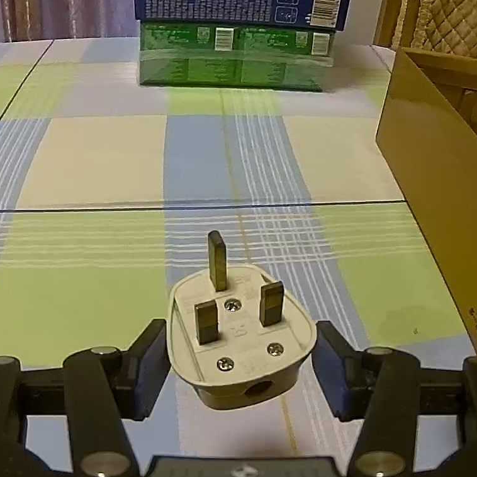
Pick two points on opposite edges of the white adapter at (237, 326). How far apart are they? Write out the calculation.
Real size ≈ 4.1 cm
Endpoints: (191, 385), (274, 280)
Apparent size = sqrt((274 - 191)^2 + (385 - 280)^2) = 134 px
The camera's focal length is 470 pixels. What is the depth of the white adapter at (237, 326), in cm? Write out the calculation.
Distance from the camera = focal length * real size / apparent size = 470 * 4.1 / 134 = 14.4 cm
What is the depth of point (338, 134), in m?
0.579
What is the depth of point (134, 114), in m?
0.566
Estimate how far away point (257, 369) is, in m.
0.133
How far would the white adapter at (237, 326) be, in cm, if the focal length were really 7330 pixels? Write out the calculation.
Distance from the camera = focal length * real size / apparent size = 7330 * 4.1 / 134 = 224.3 cm
